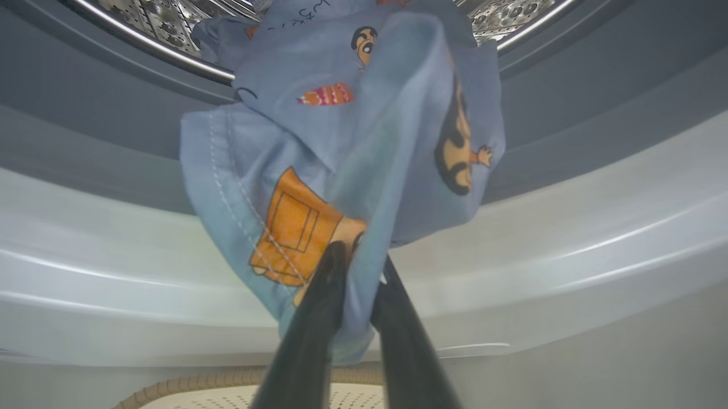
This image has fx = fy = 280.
Give me the difference in range between the spot at 209,352 and the spot at 158,325, the first being farther. I need it in cm. Round it. Number only. 6
I need to know which is nearer the camera, the spot at 117,385 or the spot at 131,333. spot at 131,333
what's the real distance the spot at 209,352 to the spot at 158,325
I need it in cm. Round it. Number only. 8
Work out which of the spot at 107,303 and the spot at 459,372 is closer to the camera. spot at 107,303
From this vantage point, how far off is the spot at 110,339 in cm? Round it. Number only. 18
How far from the spot at 117,385 is the spot at 459,372 in cm? Round it. Number only. 38
Based on this photo, what's the distance between the spot at 107,303 and the spot at 131,333 in cm? Round it. Number only. 4
